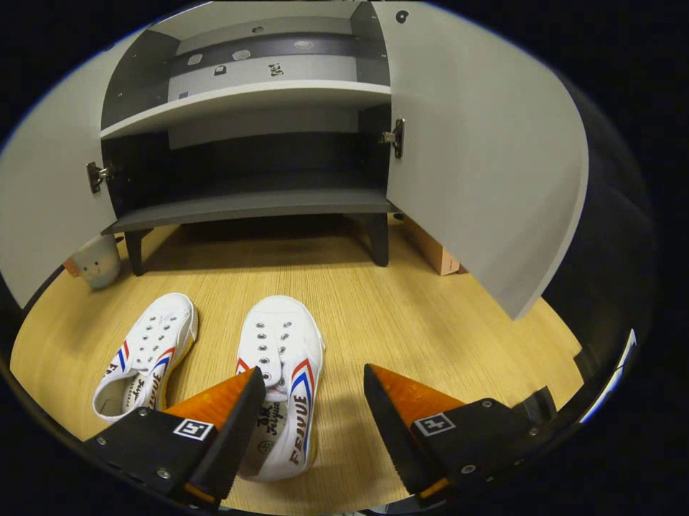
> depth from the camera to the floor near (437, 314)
31.4 centimetres.
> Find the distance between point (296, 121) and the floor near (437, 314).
53.6 centimetres.
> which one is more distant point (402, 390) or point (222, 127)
Point (222, 127).
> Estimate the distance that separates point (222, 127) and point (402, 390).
62.2 centimetres.
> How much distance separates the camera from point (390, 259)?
42.9 centimetres.
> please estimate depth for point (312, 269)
38.9 centimetres.
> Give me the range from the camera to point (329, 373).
22.6 centimetres.
